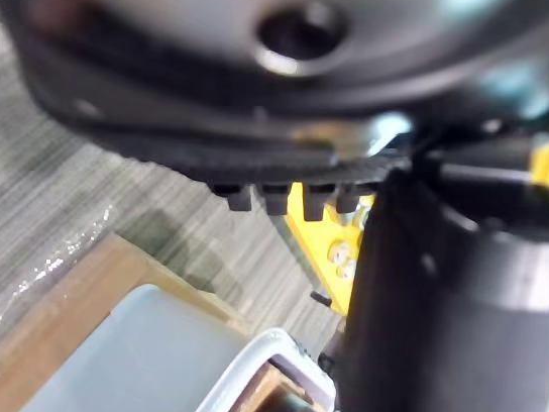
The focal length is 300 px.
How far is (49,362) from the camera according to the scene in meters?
0.55

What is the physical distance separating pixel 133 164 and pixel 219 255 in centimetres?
45.0

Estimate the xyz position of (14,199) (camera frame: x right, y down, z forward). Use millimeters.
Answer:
(-500, -10, 625)

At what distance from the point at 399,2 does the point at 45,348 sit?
76.3cm

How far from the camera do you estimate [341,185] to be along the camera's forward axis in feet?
0.33

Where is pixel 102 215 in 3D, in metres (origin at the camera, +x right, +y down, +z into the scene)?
(-0.407, 0.026, 0.755)

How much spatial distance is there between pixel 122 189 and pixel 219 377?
0.56 meters

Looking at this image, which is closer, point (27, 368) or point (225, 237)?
point (27, 368)

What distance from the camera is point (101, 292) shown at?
60.4 cm

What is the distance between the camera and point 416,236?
49 millimetres

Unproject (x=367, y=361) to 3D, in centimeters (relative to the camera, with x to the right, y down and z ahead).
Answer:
(1.9, 3.2, 5.7)

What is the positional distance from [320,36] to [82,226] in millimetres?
819

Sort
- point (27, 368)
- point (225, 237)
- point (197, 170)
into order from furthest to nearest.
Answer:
point (225, 237)
point (27, 368)
point (197, 170)

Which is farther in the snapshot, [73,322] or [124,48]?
[73,322]

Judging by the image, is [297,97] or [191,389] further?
[191,389]

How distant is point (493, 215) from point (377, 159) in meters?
0.02

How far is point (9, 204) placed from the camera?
0.62m

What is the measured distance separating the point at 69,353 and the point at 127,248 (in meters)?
0.21

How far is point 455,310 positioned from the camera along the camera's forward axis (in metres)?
0.04

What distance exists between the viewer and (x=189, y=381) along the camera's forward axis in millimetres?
374

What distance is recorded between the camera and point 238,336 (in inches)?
15.41

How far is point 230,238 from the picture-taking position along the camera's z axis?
1.11m

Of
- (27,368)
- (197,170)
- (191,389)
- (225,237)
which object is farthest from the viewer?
(225,237)
